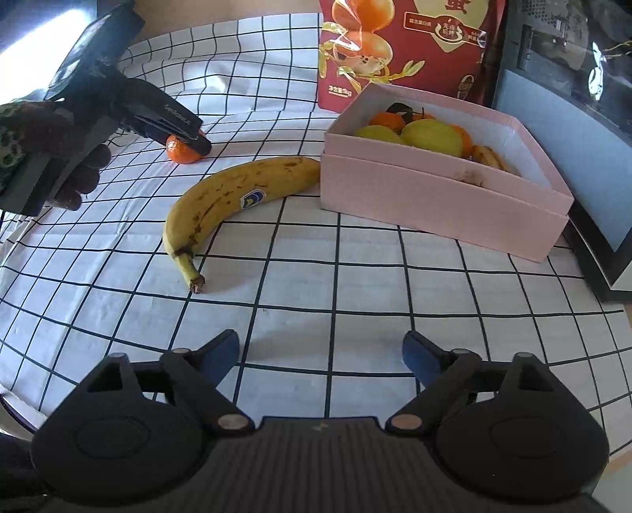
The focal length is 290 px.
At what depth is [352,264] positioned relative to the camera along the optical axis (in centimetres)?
19.4

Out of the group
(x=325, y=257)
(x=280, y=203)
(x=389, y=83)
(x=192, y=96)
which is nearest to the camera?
(x=325, y=257)

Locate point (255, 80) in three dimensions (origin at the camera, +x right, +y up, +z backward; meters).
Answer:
(-0.104, 0.298, -0.398)

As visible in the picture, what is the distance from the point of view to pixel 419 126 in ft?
0.796

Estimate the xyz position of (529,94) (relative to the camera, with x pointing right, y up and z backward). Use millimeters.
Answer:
(268, 220, -257)

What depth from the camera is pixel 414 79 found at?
32.3cm

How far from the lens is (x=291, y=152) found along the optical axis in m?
0.307

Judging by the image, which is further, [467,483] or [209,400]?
[209,400]

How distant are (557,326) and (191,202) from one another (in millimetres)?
274

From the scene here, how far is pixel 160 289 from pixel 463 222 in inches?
8.69

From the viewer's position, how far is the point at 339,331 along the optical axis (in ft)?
0.525

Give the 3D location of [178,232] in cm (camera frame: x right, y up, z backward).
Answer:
(-9.2, 2.2, -17.6)

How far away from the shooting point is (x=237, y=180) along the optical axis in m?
0.214

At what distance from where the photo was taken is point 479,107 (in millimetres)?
285

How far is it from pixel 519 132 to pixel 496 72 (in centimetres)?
15.0

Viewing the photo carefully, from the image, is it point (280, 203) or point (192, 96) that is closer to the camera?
point (280, 203)

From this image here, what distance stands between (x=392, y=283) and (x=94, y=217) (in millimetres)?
291

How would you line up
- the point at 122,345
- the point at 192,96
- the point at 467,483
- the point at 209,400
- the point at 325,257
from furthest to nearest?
the point at 192,96 → the point at 325,257 → the point at 122,345 → the point at 209,400 → the point at 467,483

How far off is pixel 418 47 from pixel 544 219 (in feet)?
0.919

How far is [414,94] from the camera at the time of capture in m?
0.304

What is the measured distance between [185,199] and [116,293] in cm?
8.4

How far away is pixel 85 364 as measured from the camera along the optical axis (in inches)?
5.31

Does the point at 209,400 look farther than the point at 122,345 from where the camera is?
No
